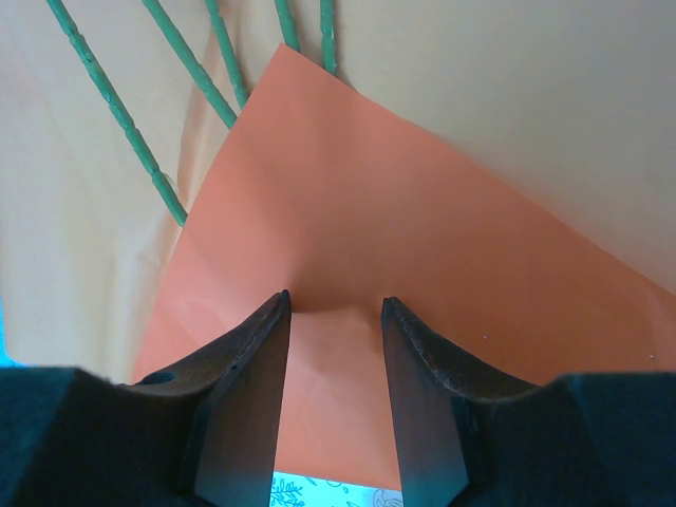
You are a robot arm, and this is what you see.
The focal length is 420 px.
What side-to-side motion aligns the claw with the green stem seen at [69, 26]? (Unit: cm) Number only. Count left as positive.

13.4

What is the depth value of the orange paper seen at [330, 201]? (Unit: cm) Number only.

15.0

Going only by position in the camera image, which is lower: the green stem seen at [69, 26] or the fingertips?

the fingertips

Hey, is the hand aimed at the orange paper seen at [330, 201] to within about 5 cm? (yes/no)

yes

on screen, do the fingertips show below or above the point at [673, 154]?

below

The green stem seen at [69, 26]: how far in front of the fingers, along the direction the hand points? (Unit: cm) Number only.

13.6

